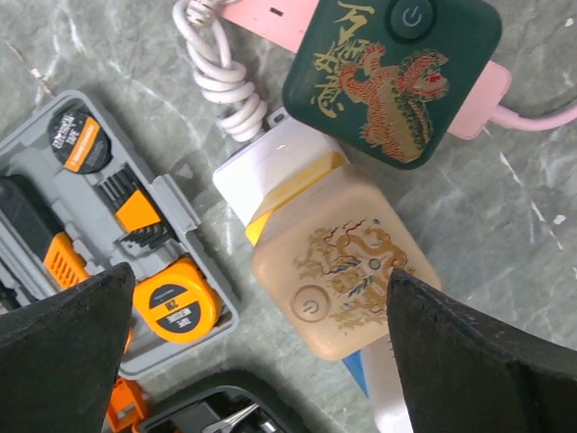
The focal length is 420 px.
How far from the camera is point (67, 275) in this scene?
0.32m

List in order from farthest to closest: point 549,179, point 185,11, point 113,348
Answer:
point 549,179, point 185,11, point 113,348

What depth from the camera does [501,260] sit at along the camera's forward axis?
29.9 cm

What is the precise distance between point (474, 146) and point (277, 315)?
18.7 cm

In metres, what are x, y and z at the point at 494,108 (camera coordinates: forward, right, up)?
(0.247, 0.118, 0.062)

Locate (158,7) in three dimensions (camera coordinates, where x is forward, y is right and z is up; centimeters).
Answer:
(27.6, -8.5, 13.7)

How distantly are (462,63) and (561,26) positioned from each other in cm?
17.7

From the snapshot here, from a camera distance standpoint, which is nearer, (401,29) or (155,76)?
(401,29)

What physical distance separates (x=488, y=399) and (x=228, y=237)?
0.26 metres

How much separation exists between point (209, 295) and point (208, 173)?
0.09 meters

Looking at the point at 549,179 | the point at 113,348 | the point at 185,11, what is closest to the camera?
the point at 113,348

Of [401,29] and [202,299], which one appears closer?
[401,29]

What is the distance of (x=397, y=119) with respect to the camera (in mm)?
140

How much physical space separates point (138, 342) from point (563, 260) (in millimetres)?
322

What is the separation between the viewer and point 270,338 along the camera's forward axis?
33.8 centimetres

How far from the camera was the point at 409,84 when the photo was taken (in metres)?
0.14

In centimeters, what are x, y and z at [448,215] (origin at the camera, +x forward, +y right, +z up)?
(29.4, 11.0, 0.1)

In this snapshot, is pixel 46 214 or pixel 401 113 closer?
pixel 401 113

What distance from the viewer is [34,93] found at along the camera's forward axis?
0.988 feet

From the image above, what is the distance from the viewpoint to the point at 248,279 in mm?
325

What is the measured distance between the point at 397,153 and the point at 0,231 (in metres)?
0.30

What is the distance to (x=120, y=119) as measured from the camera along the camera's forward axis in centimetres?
30.0

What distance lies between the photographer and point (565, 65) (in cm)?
26.0
